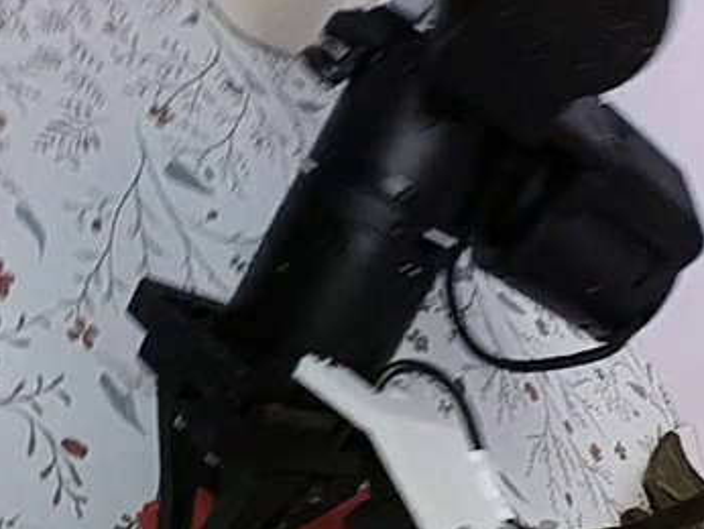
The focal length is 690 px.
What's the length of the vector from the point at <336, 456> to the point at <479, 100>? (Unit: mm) about 111 mm
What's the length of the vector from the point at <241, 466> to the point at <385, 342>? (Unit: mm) about 58 mm
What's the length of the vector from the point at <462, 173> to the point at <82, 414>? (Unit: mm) about 177 mm
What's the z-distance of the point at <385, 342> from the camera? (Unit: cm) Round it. about 21 cm
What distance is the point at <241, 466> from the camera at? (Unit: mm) about 188 mm
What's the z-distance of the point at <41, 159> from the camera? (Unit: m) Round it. about 0.32 m
